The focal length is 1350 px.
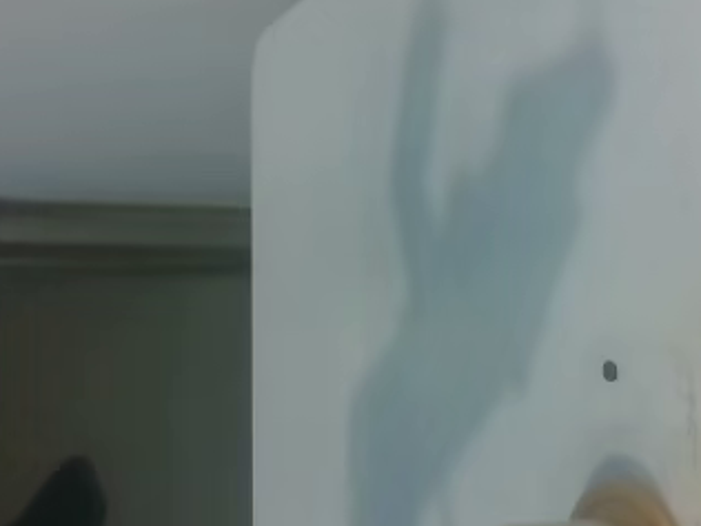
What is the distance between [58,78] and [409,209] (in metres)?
0.315

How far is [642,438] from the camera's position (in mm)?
415

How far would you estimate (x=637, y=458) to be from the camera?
16.36 inches

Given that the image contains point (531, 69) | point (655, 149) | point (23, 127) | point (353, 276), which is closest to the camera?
point (655, 149)

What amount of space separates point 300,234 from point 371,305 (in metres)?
0.105

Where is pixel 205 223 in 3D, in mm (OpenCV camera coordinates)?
(-122, -34, 1137)

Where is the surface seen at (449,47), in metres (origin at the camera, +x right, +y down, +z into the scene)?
(0.040, -0.086, 0.545)

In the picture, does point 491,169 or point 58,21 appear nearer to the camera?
point 491,169

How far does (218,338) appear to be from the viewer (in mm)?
1146

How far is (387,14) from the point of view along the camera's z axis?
0.603 metres

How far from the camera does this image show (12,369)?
108.3 centimetres

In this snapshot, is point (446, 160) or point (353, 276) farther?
point (353, 276)

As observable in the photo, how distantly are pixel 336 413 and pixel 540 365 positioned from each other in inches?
7.96

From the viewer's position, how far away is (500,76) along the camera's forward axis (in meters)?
0.504

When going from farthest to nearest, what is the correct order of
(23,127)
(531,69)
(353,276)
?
(23,127) → (353,276) → (531,69)

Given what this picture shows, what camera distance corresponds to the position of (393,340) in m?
0.592

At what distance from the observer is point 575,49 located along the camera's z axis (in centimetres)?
45.4

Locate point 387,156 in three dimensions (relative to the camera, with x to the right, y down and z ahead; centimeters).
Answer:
(1.6, -4.7, 60.0)

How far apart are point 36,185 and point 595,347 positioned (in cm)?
67.0

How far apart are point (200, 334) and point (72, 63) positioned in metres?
0.399

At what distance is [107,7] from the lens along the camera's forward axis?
0.710 meters

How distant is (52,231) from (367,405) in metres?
0.546

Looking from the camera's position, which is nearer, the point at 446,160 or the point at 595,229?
the point at 595,229
